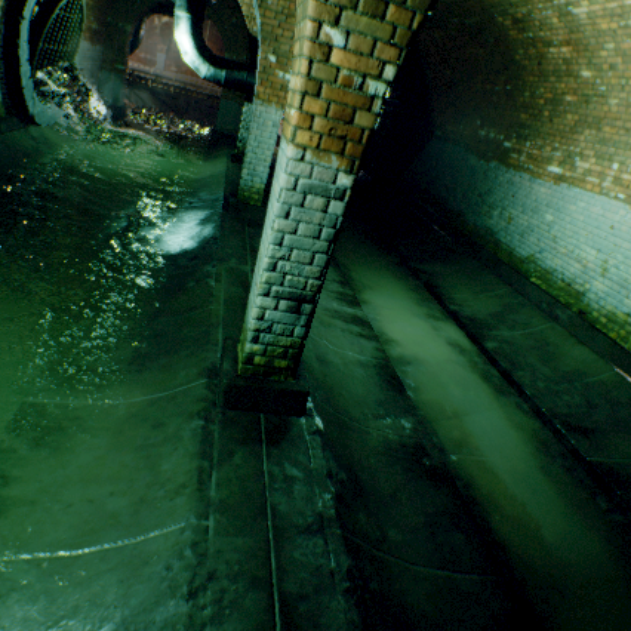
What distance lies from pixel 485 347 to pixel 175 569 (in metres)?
5.22

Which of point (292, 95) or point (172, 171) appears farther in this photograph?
point (172, 171)

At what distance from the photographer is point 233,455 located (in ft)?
10.1

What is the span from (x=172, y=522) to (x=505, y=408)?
13.4ft

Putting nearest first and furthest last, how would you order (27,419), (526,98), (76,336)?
1. (27,419)
2. (76,336)
3. (526,98)

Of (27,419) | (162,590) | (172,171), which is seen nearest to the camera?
(162,590)

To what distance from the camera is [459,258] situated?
957 centimetres

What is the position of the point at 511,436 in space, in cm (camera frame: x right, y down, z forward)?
(202, 122, 499)

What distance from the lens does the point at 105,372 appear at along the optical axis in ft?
13.0

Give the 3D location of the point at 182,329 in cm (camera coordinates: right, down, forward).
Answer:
(-126, 12, 452)

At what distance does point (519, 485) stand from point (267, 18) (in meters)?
6.58

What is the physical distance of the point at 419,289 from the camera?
8.37 m

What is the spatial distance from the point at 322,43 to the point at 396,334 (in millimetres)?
4495

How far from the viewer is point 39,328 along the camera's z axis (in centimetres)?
452

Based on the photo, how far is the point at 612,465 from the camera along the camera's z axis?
4740mm

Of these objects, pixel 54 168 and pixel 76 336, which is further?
pixel 54 168

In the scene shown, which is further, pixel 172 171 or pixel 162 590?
pixel 172 171

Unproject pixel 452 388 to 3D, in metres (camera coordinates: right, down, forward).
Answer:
(1.58, 0.82, 5.54)

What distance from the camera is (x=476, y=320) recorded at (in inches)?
288

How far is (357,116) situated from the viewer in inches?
106

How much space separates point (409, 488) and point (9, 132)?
9.80 meters

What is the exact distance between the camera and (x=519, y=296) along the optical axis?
7.89 metres

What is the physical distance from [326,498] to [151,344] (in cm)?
226
